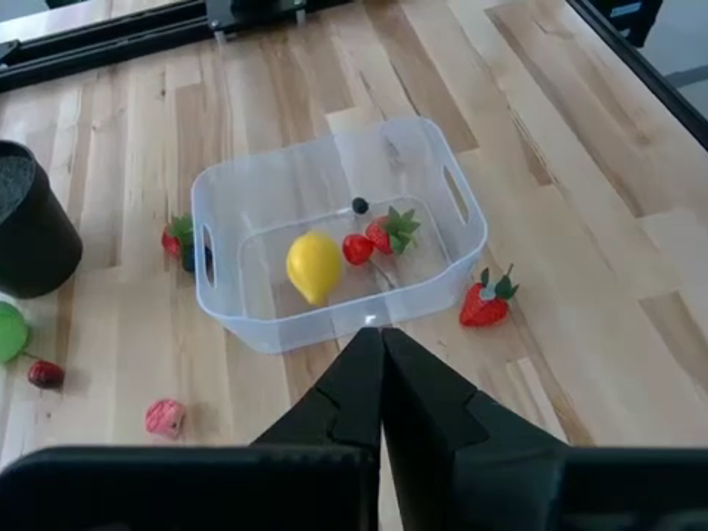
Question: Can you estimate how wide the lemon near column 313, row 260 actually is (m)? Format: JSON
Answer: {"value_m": 0.044}

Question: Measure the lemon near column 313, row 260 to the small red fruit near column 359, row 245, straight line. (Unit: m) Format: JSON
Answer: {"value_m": 0.052}

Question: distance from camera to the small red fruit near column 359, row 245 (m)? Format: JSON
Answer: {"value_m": 0.386}

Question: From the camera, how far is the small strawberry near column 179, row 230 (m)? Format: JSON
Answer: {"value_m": 0.407}

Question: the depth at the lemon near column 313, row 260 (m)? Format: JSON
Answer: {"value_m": 0.349}

